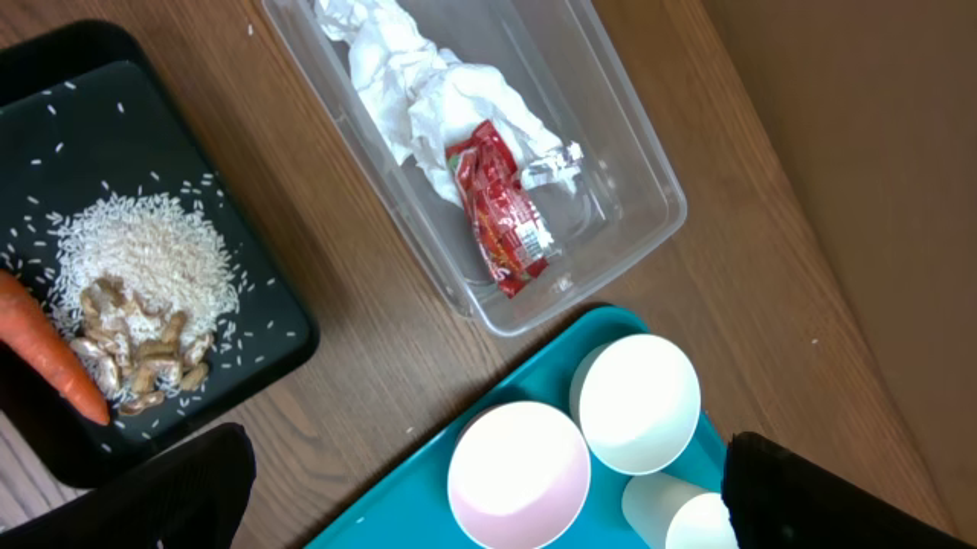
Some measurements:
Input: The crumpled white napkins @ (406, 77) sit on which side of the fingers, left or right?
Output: Left.
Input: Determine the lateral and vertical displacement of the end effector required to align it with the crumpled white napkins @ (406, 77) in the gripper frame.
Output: 6.3 centimeters left, 4.3 centimeters up.
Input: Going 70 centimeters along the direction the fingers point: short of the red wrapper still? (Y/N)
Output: N.
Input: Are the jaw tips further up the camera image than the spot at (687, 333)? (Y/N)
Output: N.
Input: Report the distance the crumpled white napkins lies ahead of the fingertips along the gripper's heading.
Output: 33.1 centimeters.
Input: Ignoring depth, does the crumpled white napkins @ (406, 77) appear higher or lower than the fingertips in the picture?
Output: Higher.
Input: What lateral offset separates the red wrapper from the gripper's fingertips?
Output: 0.9 centimeters right.
